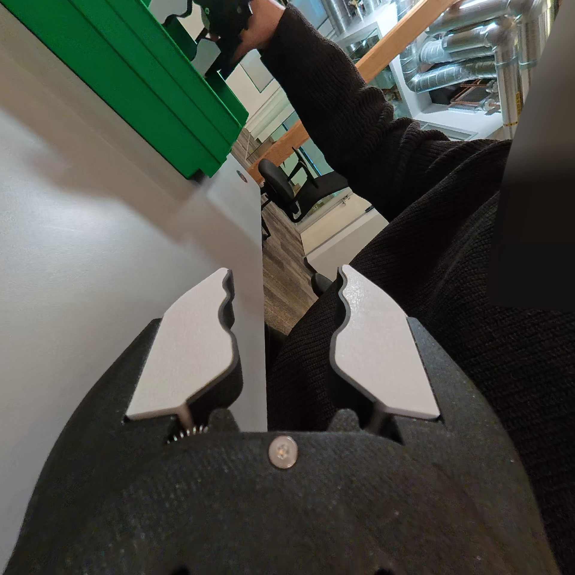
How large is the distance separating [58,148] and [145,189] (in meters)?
0.07

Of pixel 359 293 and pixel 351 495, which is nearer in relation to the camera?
pixel 351 495

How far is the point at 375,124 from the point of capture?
15.79 inches

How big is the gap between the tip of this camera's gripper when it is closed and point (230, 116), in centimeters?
24.0

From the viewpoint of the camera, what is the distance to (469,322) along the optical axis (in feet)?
0.82

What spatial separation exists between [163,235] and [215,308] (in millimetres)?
167

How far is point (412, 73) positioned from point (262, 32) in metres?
4.11

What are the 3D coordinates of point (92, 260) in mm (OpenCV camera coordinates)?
(-127, -18, 157)

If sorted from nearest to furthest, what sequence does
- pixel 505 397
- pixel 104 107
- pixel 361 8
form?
pixel 505 397, pixel 104 107, pixel 361 8

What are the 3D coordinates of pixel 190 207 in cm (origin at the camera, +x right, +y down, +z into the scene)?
(-11.9, -9.7, 29.5)

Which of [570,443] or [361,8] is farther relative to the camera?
[361,8]

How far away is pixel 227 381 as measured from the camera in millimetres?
70

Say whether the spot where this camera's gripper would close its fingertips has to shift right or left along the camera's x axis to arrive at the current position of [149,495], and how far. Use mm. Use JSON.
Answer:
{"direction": "left", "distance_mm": 24}

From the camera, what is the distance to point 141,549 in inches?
1.51

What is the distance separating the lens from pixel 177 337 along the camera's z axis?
8.3 cm

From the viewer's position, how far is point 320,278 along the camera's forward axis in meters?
0.57

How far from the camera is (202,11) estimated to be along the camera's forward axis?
32.4 cm

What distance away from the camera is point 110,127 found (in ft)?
0.83

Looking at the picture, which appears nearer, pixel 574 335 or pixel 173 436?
pixel 173 436

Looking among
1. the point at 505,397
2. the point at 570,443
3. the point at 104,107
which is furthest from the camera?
the point at 104,107

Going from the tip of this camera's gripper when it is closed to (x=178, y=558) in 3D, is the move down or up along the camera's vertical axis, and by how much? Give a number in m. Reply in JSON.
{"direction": "down", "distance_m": 0.052}

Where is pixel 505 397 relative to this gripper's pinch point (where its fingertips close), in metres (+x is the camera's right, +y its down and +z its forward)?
(0.198, 0.109, 0.073)

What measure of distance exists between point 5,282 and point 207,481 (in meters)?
0.14

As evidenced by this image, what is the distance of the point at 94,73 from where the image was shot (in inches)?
9.98

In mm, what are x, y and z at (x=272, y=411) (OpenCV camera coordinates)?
(-16, 137, 265)

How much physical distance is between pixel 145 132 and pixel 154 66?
0.07m

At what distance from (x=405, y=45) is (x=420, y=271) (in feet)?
9.86
